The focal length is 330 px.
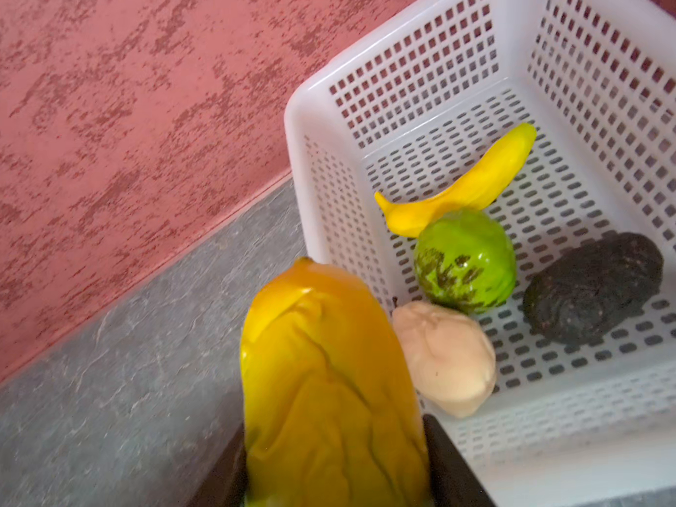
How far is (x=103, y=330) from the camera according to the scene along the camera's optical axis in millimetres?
522

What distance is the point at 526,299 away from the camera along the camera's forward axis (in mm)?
240

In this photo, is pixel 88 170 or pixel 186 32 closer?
pixel 186 32

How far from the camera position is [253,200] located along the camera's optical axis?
1.551ft

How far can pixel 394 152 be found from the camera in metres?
0.391

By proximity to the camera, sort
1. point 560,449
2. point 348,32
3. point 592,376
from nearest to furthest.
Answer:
point 560,449
point 592,376
point 348,32

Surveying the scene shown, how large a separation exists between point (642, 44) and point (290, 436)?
297 mm

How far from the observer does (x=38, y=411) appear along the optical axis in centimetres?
52.2

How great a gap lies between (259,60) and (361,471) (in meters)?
0.381

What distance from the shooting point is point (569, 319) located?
0.705 ft

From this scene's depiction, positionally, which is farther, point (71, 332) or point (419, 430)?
point (71, 332)

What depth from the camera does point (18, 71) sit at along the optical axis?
0.285 meters

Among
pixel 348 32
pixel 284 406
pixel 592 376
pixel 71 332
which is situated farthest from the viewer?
pixel 71 332

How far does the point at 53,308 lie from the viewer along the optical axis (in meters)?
0.530

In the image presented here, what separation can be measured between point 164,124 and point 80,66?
84mm

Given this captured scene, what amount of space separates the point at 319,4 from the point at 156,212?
1.053 feet

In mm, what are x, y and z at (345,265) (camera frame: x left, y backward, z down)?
(-6, -277, 9)

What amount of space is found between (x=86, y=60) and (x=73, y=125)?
0.069m

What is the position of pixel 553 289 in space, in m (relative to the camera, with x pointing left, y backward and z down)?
(-0.143, -0.221, 0.023)

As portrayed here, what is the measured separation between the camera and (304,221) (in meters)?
0.275

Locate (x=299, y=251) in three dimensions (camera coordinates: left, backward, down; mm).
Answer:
(47, -406, -2)

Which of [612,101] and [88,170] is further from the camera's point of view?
[88,170]

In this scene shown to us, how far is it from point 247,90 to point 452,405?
1.165 feet
